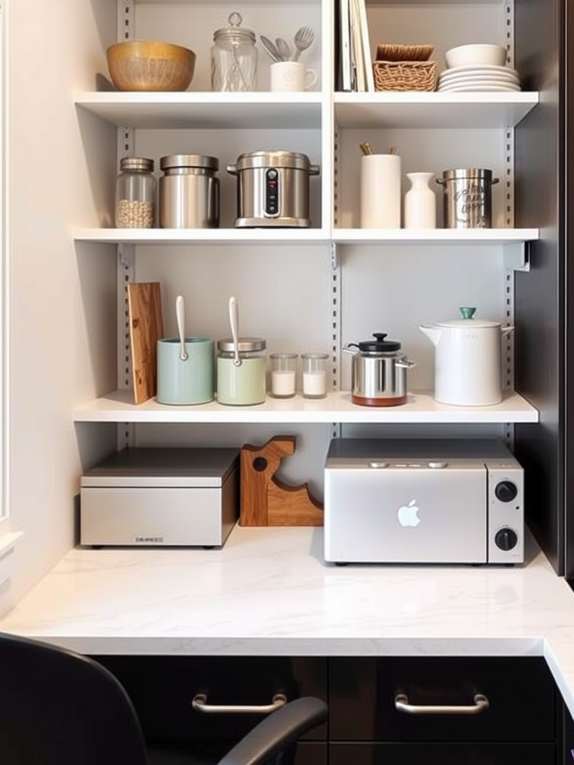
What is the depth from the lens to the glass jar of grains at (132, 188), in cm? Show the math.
Edge pixels: (135, 157), (135, 229)
True span parallel to the image plane ≈ 17.8 cm
Span in pixels = 229 − 157 = 72 px
Focal length ≈ 700 px
Depth = focal length × true span ÷ span in pixels = 700 × 17.8 ÷ 72 = 173.1 cm
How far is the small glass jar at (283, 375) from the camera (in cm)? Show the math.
Edge pixels: (283, 353), (283, 399)
True span parallel to the image plane ≈ 11.6 cm
Span in pixels = 399 − 353 = 46 px
Depth = focal length × true span ÷ span in pixels = 700 × 11.6 ÷ 46 = 176.5 cm
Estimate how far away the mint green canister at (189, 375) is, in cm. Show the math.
Edge pixels: (187, 337), (187, 406)
True span parallel to the image plane ≈ 16.4 cm
Span in pixels = 406 − 337 = 69 px
Depth = focal length × true span ÷ span in pixels = 700 × 16.4 ÷ 69 = 166.4 cm
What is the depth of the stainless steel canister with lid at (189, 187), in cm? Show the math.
Edge pixels: (189, 154), (189, 229)
True span parallel to the image plane ≈ 18.0 cm
Span in pixels = 229 − 154 = 75 px
Depth = focal length × true span ÷ span in pixels = 700 × 18.0 ÷ 75 = 168.0 cm
